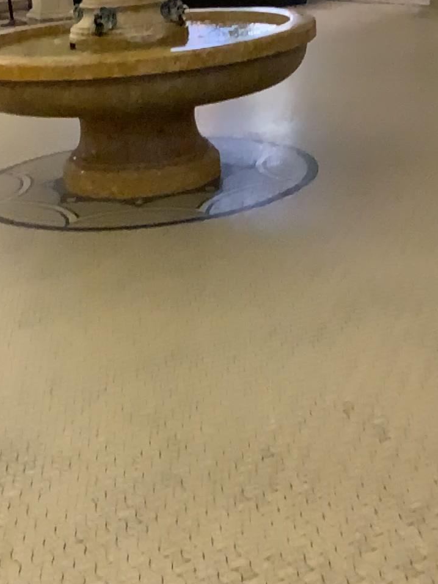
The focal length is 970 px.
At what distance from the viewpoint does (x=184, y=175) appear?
15.7 feet

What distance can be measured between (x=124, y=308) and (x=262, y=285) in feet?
1.77

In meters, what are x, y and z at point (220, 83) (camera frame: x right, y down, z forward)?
(0.01, -0.99, 4.68)

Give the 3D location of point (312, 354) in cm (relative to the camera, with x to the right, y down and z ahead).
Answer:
(30, 20, 316)

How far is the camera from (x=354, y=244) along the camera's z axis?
4126 millimetres

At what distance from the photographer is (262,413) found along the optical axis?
282cm

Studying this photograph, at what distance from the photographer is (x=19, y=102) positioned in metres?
4.50

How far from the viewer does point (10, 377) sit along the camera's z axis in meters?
3.15

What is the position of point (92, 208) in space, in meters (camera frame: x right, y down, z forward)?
(-0.60, -0.40, 4.59)

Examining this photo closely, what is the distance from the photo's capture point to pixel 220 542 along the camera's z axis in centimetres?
226

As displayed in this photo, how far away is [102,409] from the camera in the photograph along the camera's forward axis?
9.55 ft

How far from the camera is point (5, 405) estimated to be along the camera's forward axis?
2975 millimetres

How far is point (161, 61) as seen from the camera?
454 centimetres
